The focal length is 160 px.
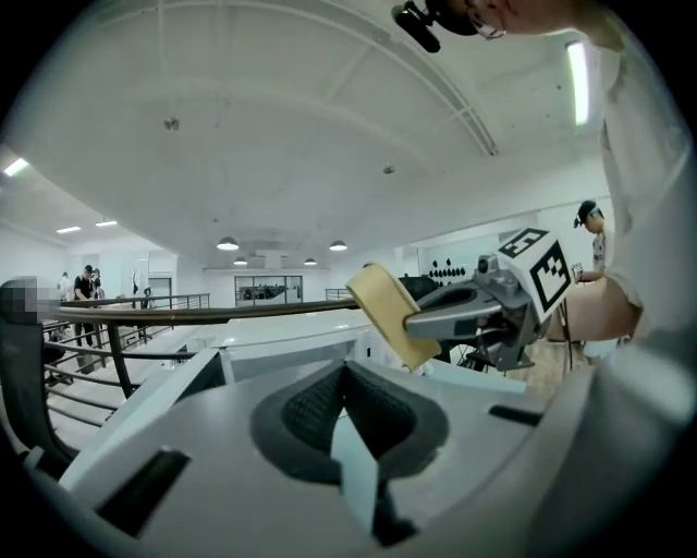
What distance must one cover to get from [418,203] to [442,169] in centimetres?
96.3

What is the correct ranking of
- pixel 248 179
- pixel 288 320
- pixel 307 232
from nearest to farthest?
pixel 288 320, pixel 248 179, pixel 307 232

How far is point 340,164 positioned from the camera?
113.26 inches

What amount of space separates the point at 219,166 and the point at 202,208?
5.239 feet

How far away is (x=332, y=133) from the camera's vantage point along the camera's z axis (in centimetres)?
215.4

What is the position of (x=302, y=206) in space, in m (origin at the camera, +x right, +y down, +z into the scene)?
(-1.261, -1.971, 4.179)

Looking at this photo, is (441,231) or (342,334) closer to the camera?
(342,334)

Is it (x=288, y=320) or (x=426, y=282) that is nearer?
(x=288, y=320)

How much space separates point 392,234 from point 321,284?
380.6 cm

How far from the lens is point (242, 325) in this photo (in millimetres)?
398

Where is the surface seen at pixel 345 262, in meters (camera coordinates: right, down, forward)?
(-0.112, -0.677, 6.618)

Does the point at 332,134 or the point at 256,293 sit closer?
the point at 332,134

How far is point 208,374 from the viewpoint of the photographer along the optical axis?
16.8cm

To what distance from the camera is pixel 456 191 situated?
2873mm

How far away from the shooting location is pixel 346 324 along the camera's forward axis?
1.336ft

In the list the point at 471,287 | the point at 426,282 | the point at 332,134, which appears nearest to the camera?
the point at 471,287

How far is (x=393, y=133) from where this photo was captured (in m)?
2.163

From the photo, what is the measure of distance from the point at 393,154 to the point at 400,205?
4.940 ft

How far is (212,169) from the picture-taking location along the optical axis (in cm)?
221.1

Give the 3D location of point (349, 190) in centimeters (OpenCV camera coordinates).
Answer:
(1.2, -217.1, 373.6)

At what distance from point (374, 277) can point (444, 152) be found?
12.490ft

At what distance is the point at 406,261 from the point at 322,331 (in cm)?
531.3

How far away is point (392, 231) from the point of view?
4.376 metres
